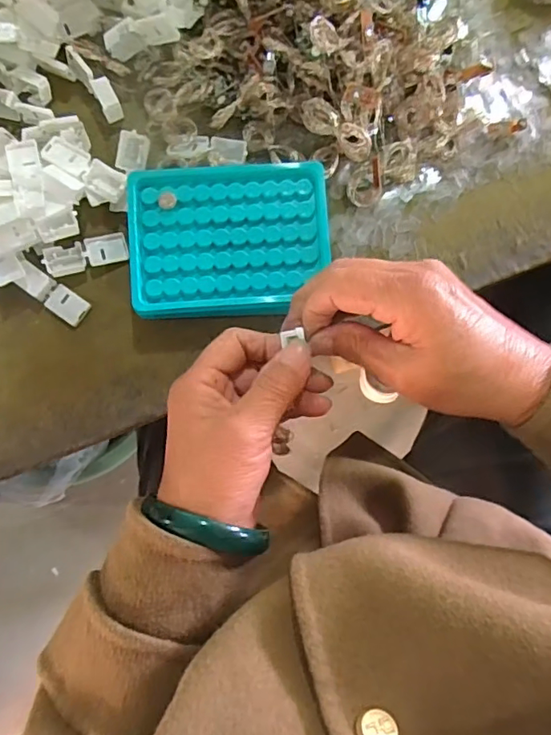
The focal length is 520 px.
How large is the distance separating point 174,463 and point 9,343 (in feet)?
0.569

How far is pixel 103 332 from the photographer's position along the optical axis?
359 mm

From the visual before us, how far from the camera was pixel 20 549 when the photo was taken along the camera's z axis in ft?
3.427

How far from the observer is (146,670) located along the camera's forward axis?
23.8cm

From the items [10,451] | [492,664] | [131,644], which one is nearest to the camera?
[492,664]

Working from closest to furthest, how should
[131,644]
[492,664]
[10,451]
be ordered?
[492,664], [131,644], [10,451]

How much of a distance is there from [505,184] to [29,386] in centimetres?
36.6

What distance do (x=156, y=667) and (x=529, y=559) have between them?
18.7 cm

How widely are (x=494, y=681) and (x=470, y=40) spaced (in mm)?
407

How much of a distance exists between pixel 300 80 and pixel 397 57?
0.066 metres

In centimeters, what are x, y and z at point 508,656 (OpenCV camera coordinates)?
(8.1, 10.0, 17.8)

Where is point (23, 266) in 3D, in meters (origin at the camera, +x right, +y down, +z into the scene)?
(-0.166, -0.066, 0.342)

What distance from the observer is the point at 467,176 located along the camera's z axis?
375mm

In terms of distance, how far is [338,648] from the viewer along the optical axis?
0.210m

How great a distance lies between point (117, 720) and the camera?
235mm

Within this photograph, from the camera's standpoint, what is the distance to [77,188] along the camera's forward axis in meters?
0.337

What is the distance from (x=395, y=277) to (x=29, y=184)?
0.235 metres

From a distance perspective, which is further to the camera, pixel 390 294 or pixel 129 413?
pixel 129 413

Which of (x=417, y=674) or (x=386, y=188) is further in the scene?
(x=386, y=188)

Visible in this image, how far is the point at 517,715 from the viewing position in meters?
0.172

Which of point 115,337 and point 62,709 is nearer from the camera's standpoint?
point 62,709

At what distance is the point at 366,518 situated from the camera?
39.6 cm

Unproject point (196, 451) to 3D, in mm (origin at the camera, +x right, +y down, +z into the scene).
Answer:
(-40, 42, 258)
